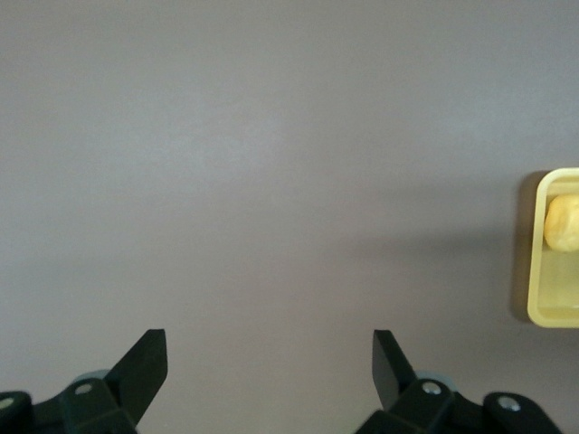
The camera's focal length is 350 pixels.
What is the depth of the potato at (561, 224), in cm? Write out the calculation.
Physical size ≈ 9.0 cm
Endpoints: (561, 194), (561, 251)
Size in the image = 251 − 194 = 57 px
Depth = focal length × physical size ÷ size in the image = 350 × 9.0 ÷ 57 = 55.3 cm
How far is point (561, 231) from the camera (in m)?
0.540
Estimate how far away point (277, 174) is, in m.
0.600
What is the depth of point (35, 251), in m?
0.665
